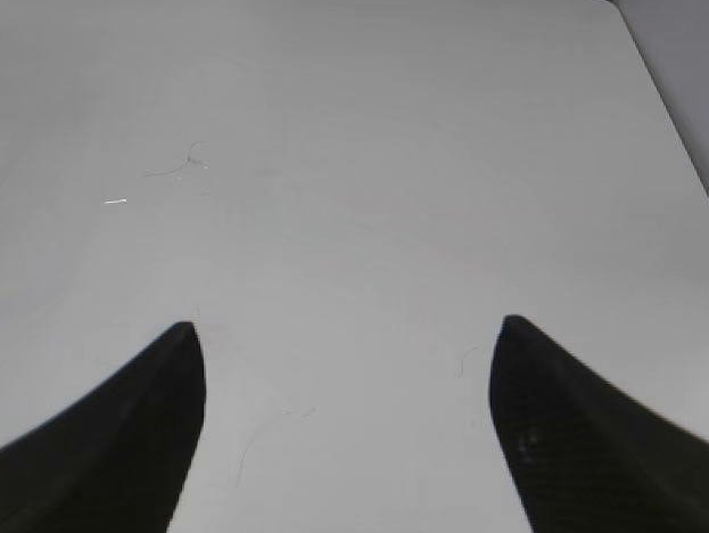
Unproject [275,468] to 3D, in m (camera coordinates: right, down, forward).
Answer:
(-0.043, 0.110, 0.310)

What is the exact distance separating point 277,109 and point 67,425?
0.435m

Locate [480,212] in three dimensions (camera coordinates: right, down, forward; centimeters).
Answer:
(9.6, -4.1, 42.1)

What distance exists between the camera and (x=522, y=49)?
21.43 inches

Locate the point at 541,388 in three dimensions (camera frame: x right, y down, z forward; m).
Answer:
(0.032, 0.021, 0.097)

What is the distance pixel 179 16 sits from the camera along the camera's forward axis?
56.5 centimetres

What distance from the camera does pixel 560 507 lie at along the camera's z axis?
0.299 ft

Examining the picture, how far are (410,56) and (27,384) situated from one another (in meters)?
0.418

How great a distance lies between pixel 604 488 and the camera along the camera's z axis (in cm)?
7.6

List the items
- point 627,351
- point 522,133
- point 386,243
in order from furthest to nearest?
point 522,133 > point 386,243 > point 627,351

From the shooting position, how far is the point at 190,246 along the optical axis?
396 millimetres

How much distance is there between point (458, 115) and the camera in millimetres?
485

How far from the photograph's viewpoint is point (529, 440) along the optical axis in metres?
0.103

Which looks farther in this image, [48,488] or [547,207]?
[547,207]

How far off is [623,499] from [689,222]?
416 millimetres

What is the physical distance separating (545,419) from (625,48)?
56.6cm

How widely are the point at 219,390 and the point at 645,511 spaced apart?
295mm

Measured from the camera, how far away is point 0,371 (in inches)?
13.31

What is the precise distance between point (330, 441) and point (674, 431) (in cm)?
25.8

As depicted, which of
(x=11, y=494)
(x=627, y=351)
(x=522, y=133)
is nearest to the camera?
(x=11, y=494)

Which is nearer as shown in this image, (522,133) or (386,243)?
(386,243)

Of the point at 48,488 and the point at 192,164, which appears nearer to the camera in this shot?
the point at 48,488

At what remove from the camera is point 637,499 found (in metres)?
0.068
